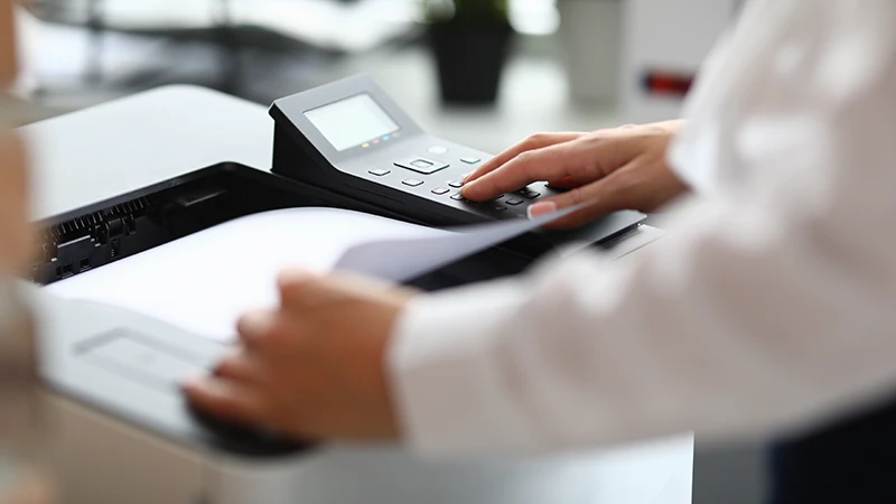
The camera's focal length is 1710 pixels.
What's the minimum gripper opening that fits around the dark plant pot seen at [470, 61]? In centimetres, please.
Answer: 13.3
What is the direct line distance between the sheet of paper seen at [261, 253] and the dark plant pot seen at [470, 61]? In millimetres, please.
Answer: 1968
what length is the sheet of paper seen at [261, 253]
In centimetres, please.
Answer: 26.3
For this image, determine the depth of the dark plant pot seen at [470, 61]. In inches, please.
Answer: 112.6
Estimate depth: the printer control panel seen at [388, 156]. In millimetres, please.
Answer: 1038
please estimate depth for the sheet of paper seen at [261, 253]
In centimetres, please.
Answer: 92.2
